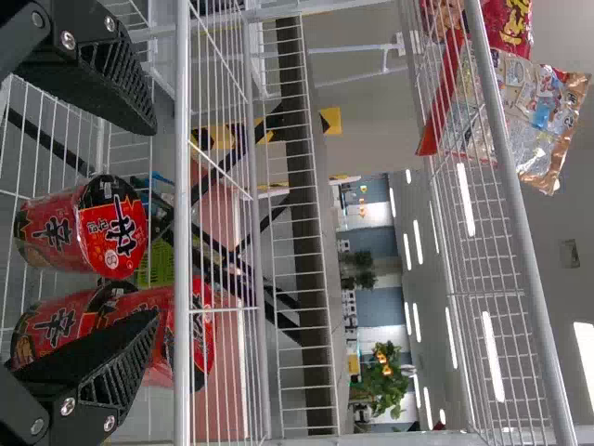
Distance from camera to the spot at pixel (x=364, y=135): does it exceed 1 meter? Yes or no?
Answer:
Yes
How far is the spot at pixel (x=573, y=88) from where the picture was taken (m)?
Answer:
0.53 meters
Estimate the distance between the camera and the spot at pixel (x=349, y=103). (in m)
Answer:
1.68 meters
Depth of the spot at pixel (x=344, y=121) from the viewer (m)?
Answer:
1.67 meters
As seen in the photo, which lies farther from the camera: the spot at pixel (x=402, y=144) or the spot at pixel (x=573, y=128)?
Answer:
The spot at pixel (x=402, y=144)
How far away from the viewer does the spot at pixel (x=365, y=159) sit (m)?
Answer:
2.10 meters
